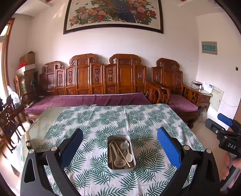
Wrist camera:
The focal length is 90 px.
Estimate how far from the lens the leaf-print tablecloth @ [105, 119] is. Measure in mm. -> 712
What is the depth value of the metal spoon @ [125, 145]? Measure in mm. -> 468
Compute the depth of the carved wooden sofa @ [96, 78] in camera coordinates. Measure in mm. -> 1442
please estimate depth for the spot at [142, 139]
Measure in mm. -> 530
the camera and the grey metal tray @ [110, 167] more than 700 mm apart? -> nope
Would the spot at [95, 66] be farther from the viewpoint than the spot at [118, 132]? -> yep
